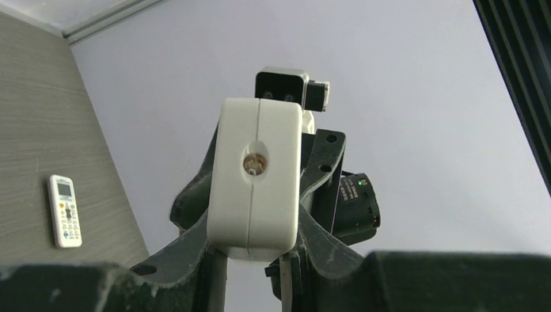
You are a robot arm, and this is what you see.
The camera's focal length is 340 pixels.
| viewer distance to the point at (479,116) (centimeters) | 80.0 |
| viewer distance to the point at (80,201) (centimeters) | 66.9 |
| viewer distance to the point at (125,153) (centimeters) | 86.1 |
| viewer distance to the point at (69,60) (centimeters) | 80.6 |
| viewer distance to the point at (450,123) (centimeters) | 80.5 |
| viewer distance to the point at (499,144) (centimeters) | 79.7 |
